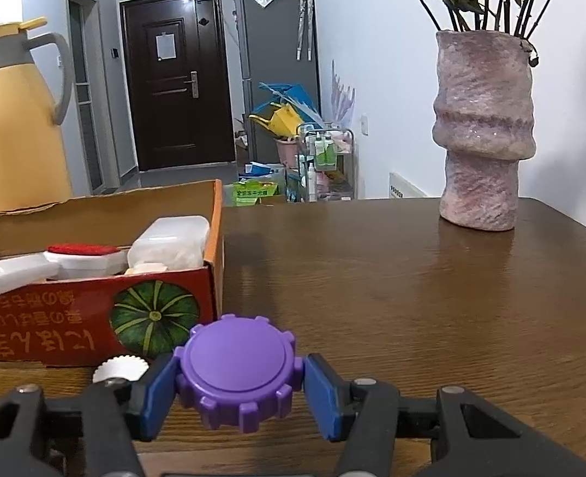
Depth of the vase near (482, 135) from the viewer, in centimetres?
41.8 cm.
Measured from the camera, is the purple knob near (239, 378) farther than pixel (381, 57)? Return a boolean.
False
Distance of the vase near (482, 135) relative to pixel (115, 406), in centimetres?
45.3 cm.
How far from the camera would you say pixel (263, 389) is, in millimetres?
129 mm.
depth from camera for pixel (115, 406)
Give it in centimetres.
7.9 cm.
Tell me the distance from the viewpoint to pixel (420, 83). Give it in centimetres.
112.5 cm.
